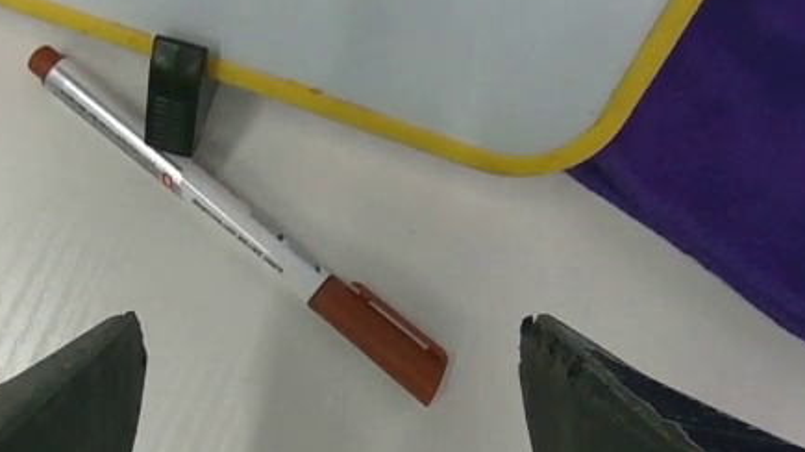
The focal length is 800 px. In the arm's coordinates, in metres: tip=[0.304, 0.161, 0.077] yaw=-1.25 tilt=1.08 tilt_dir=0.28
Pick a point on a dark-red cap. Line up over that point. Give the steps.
Dark-red cap: at (380, 339)
Going straight down, the gripper lands at: (310, 349)
Error right in the picture ≈ 0.018 m
Error up in the picture ≈ 0.003 m
Picture right, in the arm's axes = (cos(yaw), sin(yaw)) = (cos(-1.25), sin(-1.25)) = (0.315, -0.949)
Picture up, in the arm's axes = (-sin(yaw), cos(yaw)) = (0.949, 0.315)
Move = error right × picture right + error up × picture up = 0.018 × (0.315, -0.949) + 0.003 × (0.949, 0.315) = (0.009, -0.016) m
Goal = tip + move = (0.304, 0.161) + (0.009, -0.016) = (0.313, 0.145) m
Length of the move = √(0.009² + (-0.016)²) = 0.018 m
Lined up before the move (within 0.02 m)? 0.018 < 0.02, so yes
